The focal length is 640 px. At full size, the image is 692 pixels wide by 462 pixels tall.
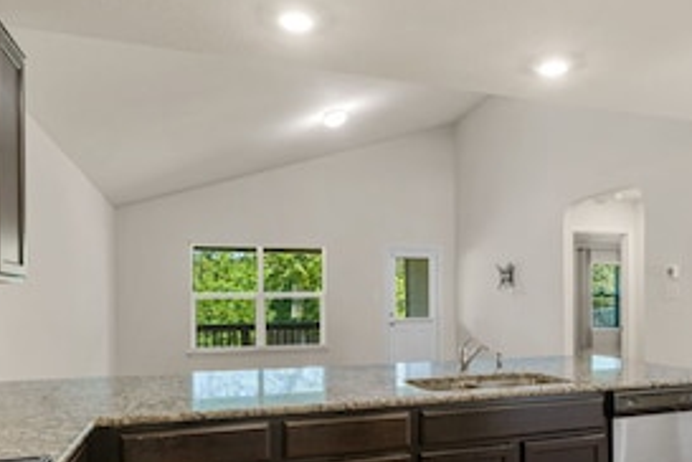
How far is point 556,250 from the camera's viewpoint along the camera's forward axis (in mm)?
6435

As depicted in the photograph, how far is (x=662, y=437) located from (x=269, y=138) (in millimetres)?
4660

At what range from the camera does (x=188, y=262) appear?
7.92m

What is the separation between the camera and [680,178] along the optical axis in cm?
480

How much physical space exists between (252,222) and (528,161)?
339 centimetres

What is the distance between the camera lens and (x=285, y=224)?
322 inches

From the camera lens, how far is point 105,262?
6.94 meters

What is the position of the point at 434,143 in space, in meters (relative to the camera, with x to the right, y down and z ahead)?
(1.25, -1.13, 8.84)

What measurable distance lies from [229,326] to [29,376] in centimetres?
425

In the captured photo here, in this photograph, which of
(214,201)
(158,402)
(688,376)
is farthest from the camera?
(214,201)

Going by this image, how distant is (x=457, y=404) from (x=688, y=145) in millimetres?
3420

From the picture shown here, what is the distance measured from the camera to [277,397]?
2.40 metres

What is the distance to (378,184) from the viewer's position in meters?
8.55

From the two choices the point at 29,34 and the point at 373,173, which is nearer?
the point at 29,34

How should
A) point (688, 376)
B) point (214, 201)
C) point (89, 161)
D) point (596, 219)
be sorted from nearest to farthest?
point (688, 376) → point (89, 161) → point (596, 219) → point (214, 201)

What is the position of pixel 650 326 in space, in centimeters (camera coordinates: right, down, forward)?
(250, 79, 499)

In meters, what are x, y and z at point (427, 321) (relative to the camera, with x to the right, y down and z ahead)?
(1.13, 1.25, 8.53)

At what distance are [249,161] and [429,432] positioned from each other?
5.31 m

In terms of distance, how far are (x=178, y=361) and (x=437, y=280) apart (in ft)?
11.4

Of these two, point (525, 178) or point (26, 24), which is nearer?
point (26, 24)

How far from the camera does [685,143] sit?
4769 mm

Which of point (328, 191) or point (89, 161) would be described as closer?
point (89, 161)

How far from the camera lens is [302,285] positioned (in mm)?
8192
